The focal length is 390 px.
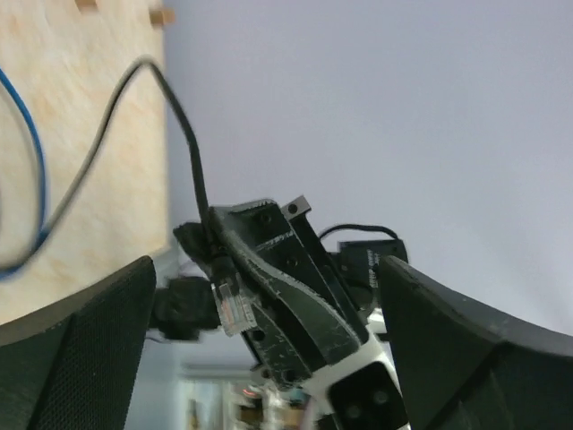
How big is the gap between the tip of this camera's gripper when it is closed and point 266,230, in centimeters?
6.5

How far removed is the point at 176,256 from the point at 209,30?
0.481 m

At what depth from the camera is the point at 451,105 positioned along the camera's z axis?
0.794 meters

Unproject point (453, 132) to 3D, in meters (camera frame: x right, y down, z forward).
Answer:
(0.336, -0.167, 0.797)

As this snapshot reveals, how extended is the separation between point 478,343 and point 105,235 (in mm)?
504

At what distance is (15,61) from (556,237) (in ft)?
3.058

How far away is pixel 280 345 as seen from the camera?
20.7 cm

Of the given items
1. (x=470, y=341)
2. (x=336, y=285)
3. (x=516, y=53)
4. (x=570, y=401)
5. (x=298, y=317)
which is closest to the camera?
(x=570, y=401)

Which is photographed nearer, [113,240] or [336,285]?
[336,285]

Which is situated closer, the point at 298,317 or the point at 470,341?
the point at 470,341

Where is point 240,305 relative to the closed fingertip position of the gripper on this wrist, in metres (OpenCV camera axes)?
(-0.013, 0.021, 0.026)

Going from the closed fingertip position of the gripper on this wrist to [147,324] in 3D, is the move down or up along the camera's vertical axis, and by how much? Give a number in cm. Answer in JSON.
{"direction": "down", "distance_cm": 2.0}

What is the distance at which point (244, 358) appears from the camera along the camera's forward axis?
86.8cm

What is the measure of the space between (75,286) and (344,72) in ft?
2.118

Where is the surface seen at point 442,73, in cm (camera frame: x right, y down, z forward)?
(31.4, -28.4, 79.3)

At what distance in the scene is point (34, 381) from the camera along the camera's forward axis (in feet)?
0.224

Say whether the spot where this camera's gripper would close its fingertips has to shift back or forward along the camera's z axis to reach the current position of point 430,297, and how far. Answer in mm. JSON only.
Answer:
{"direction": "back", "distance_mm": 46}

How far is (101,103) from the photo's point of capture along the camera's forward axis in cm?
48.8

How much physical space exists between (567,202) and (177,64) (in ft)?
2.775

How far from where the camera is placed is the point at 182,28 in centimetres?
80.6

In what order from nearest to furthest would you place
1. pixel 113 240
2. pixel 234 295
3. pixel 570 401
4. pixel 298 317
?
1. pixel 570 401
2. pixel 234 295
3. pixel 298 317
4. pixel 113 240

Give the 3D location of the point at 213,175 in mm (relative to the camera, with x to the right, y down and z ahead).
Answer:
(-160, -86, 834)

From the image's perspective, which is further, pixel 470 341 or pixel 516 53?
pixel 516 53

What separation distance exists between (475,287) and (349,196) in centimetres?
32.2

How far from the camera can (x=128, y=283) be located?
4.58 inches

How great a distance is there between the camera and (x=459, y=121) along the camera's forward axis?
2.606ft

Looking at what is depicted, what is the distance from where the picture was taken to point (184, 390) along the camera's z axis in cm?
84.7
